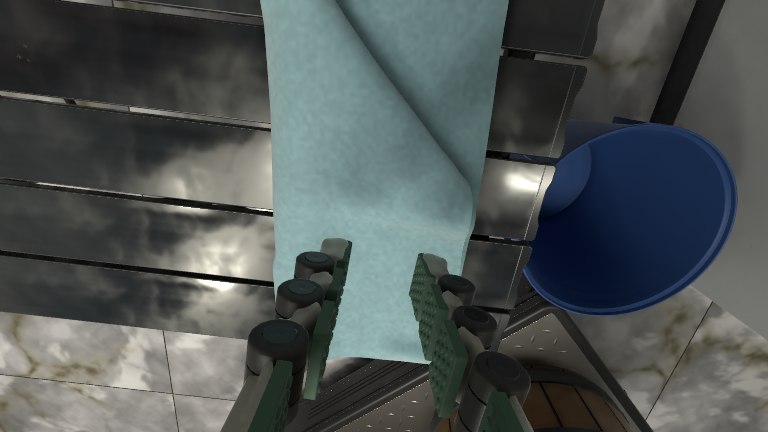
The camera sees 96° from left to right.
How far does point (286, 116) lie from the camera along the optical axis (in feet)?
0.624

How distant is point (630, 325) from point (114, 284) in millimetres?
927

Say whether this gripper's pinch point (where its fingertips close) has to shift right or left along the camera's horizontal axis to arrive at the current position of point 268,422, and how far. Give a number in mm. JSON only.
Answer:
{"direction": "left", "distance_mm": 21}

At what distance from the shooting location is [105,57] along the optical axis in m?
0.203

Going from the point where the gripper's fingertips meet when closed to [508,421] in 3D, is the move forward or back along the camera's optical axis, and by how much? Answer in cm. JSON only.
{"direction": "back", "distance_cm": 7.1}

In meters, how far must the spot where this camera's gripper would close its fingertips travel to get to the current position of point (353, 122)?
0.091

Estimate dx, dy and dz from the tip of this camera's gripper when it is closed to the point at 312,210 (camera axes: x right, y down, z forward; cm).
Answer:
(-4.3, -3.4, 6.9)

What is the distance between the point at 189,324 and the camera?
0.274 meters

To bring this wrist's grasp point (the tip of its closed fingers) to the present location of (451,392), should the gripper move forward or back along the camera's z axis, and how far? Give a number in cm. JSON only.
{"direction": "back", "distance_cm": 4.8}

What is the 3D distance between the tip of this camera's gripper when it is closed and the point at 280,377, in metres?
0.074

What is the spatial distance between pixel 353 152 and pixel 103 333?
3.157ft

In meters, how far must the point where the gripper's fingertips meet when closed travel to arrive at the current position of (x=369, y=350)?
0.137

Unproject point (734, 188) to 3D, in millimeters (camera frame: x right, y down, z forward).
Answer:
(381, -30, 380)

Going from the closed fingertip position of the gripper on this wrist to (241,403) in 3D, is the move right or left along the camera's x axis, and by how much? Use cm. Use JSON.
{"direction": "left", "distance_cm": 2.9}

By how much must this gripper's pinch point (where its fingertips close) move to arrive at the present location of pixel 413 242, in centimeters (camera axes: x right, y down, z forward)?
(2.0, -1.3, 8.4)

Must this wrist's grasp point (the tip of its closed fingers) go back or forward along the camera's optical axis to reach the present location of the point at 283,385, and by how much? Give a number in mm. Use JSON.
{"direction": "back", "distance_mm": 73}

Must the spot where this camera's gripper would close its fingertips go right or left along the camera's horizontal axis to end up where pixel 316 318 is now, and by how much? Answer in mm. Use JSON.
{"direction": "left", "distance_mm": 19}

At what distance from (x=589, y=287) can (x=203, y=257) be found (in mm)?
487

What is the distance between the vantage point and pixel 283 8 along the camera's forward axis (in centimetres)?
16.9

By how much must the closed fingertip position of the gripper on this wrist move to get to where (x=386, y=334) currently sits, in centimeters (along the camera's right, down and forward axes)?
(0.3, 5.8, 11.3)
